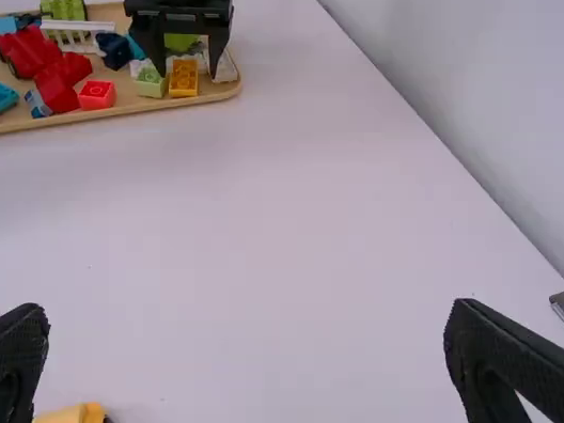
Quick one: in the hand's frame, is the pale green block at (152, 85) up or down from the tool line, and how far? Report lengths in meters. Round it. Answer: Move 0.05m down.
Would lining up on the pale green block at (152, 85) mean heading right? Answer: No.
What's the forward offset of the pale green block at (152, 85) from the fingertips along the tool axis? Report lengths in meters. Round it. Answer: Something like 0.41m.
